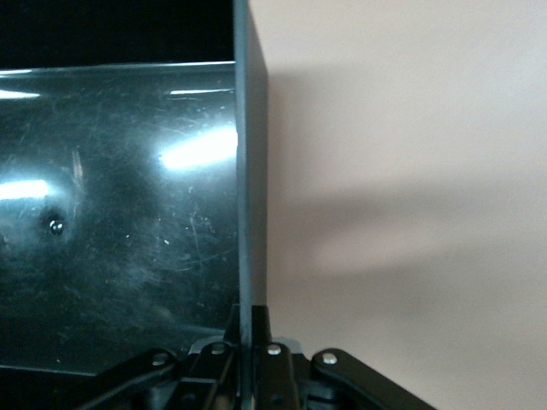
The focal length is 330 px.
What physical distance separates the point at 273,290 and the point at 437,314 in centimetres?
12.5

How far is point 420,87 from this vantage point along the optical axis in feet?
0.755

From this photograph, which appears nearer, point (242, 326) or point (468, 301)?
point (242, 326)

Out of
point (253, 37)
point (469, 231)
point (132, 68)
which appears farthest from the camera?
point (469, 231)

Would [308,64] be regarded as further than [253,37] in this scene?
Yes

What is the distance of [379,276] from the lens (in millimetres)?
248

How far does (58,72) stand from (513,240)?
1.129ft

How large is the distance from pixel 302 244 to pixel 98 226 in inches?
5.81

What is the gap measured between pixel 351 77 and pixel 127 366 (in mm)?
215

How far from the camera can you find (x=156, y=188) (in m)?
0.228

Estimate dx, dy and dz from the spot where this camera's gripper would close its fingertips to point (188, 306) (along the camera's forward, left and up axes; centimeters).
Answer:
(7.4, 5.2, -1.2)

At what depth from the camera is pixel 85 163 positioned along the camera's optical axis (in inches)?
9.06

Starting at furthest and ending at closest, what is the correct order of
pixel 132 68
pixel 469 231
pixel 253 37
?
1. pixel 469 231
2. pixel 132 68
3. pixel 253 37

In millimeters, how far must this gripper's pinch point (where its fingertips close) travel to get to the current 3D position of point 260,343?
41

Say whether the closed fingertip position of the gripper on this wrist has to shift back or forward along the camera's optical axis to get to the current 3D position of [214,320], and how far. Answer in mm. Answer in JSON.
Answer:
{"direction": "forward", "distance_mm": 75}

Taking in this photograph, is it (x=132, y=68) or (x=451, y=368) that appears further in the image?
(x=451, y=368)

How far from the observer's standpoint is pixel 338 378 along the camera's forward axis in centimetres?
10.1

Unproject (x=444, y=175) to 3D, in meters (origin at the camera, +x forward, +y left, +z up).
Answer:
(0.237, -0.121, 0.022)

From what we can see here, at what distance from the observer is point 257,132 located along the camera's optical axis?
0.147 metres

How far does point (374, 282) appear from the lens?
24.9 cm

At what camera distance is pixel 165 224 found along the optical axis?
23.2 centimetres

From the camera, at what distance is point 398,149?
236 mm

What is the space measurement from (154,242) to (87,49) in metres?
0.129

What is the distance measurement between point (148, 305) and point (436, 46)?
0.898 ft

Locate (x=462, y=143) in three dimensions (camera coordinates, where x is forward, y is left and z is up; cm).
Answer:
(23.3, -13.3, 4.4)

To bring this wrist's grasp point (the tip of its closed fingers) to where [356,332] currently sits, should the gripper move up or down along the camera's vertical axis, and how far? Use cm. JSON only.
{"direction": "down", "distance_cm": 3.8}

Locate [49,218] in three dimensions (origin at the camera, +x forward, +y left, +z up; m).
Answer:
(0.240, 0.165, -0.009)
